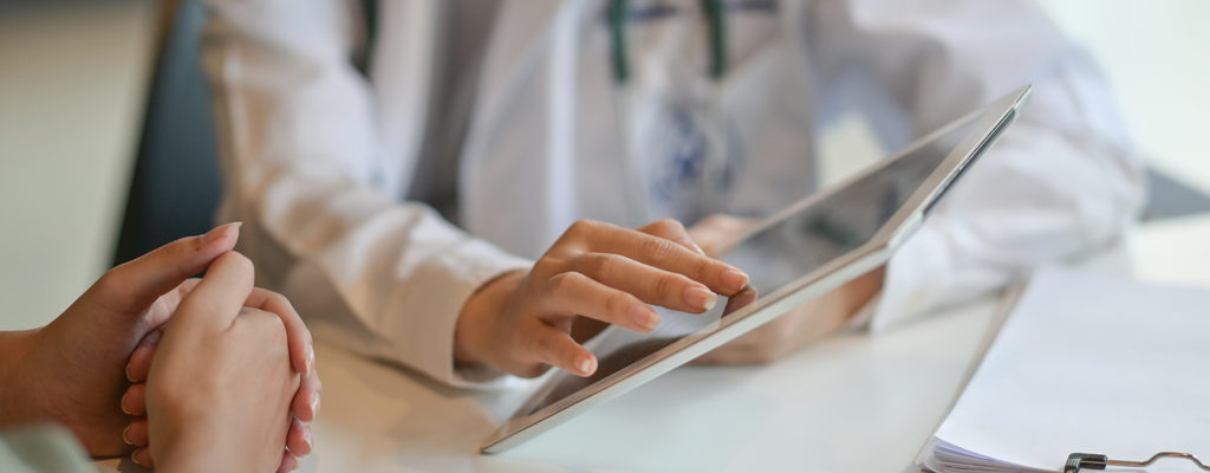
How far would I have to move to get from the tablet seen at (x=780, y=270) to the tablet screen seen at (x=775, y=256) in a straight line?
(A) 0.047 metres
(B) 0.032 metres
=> B
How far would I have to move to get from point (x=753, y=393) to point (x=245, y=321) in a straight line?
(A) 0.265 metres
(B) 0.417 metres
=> A
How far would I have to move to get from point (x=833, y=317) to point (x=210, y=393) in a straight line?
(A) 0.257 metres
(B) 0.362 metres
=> B
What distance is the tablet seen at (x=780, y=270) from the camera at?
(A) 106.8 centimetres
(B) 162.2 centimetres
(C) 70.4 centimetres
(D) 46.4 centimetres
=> C
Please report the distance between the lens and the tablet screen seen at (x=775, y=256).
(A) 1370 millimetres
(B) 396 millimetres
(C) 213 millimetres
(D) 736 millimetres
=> D
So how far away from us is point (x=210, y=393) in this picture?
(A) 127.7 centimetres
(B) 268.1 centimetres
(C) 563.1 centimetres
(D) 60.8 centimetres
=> D
